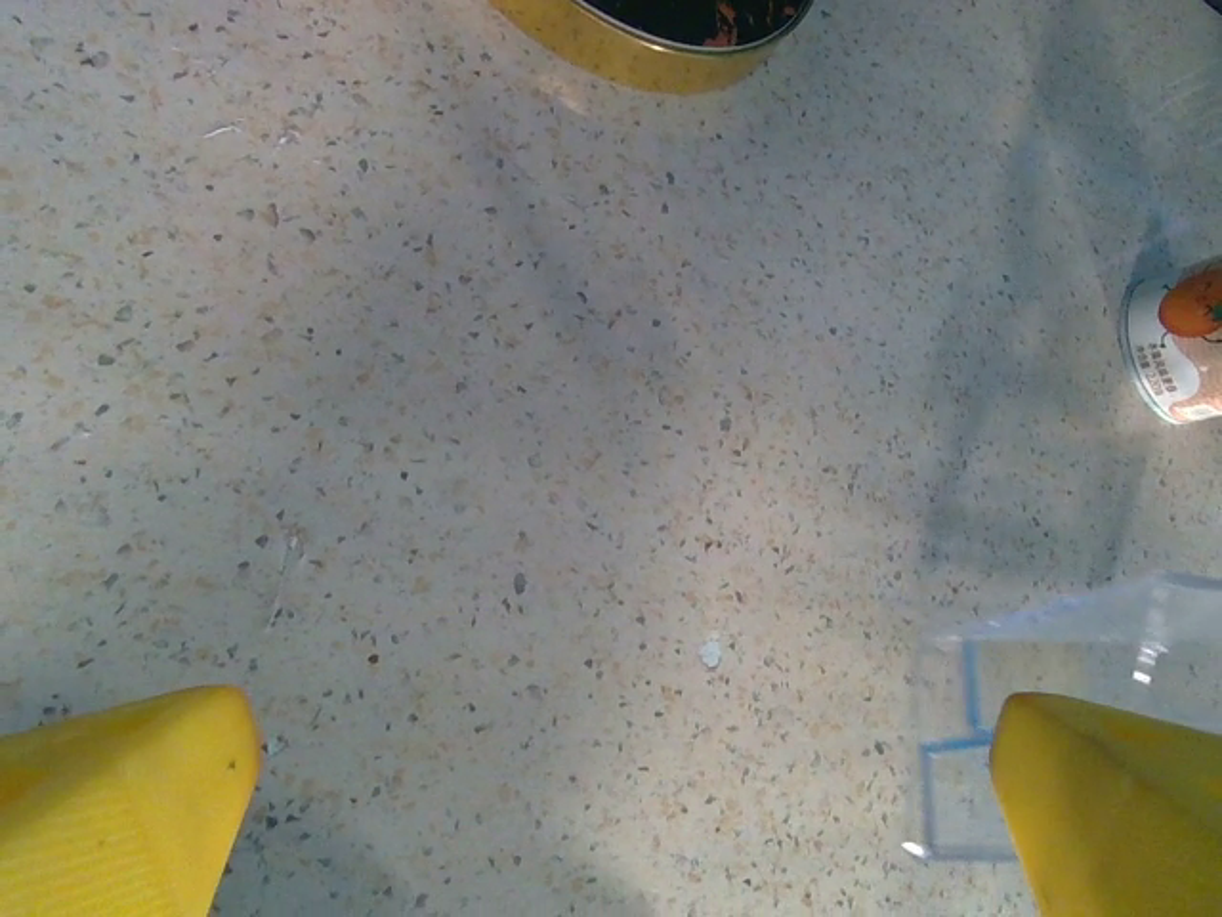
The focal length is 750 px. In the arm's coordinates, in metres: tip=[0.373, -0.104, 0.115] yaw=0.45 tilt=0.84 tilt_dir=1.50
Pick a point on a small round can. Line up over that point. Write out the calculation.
Small round can: pixel (1182, 344)
Where the gripper would land: (419, 681)
Gap right in the image: about 0.326 m
Gap up in the image: about 0.137 m
Image right, in the arm's axes = (cos(yaw), sin(yaw)) = (cos(0.45), sin(0.45)) = (0.900, 0.435)
Image up, in the arm's axes = (-sin(yaw), cos(yaw)) = (-0.435, 0.900)
Move = gap right * image right + gap up * image up = 0.326 * (0.900, 0.435) + 0.137 * (-0.435, 0.900) = (0.234, 0.265) m
New position = tip + move = (0.373, -0.104) + (0.234, 0.265) = (0.607, 0.161) m
Distance to move = sqrt(0.234^2 + 0.265^2) = 0.354 m
Lined up before moving (within 0.02 m)? 0.354 >= 0.02, so no
